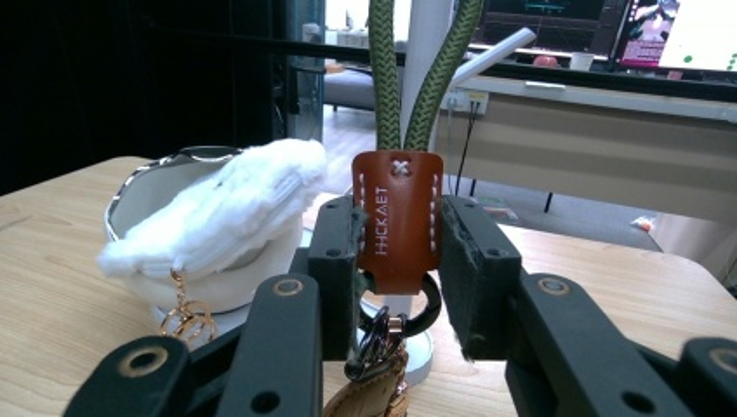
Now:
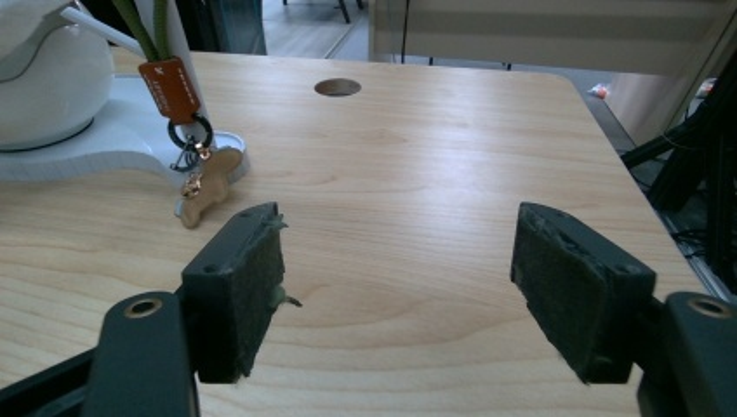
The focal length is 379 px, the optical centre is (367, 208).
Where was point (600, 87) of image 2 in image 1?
[643, 220]
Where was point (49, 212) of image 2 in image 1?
hidden
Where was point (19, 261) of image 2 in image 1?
out of view
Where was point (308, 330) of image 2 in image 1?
out of view
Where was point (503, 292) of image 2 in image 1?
out of view
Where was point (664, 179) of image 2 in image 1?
out of view
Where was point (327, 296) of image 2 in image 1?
out of view
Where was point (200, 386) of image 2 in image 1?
out of view
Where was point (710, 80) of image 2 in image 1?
out of view
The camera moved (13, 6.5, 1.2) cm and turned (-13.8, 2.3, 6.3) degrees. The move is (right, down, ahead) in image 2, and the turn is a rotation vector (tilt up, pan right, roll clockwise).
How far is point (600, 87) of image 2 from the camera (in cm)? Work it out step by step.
Match in image 1: (643, 220)
Lens distortion: small
Corrected for the turn = (643, 220) rotated by (13.8, -2.3, -6.3) degrees = (623, 99)
Shift in x = 623 - 600 = 23 px
Pixels from centre = 623 - 367 = 256 px
Depth = (focal length * move right - pixels from centre * move ahead) / shift = (379 * 13 - 256 * 1.2) / 23 = (4927 - 307.2) / 23 = 4619.8 / 23 = 200.9 cm
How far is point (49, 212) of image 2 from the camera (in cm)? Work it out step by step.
Match in image 1: hidden, so can't triangulate
Depth by eye ~ 24.1 cm
